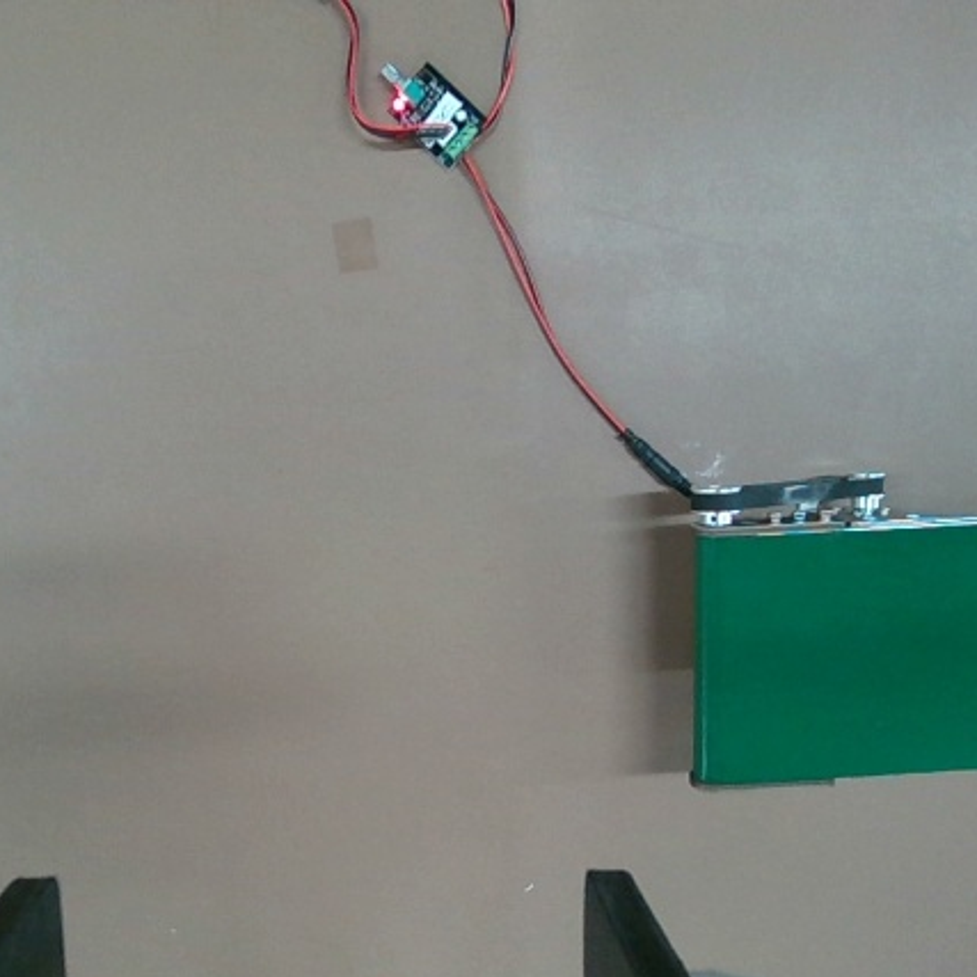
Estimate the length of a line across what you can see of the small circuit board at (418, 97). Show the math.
True span: about 6.6 cm
Endpoints: (385, 67), (469, 144)
Apparent span = sqrt((469 - 385)^2 + (144 - 67)^2) = 114 px
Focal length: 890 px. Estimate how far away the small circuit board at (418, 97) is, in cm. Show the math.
Distance = focal length * true span / apparent span = 890 * 6.6 / 114 = 51.5 cm
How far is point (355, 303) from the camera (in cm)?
53.8
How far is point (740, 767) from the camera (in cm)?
51.8
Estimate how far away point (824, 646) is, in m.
0.505
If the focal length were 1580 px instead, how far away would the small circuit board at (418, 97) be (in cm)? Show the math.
Distance = focal length * true span / apparent span = 1580 * 6.6 / 114 = 91.5 cm
